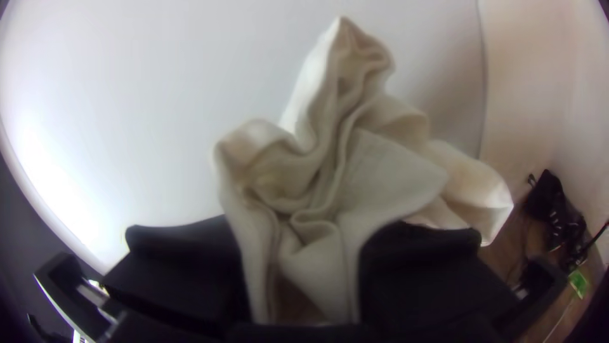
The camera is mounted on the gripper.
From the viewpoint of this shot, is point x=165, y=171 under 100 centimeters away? yes
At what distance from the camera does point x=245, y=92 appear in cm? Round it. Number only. 34
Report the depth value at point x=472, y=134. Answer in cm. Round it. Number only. 46
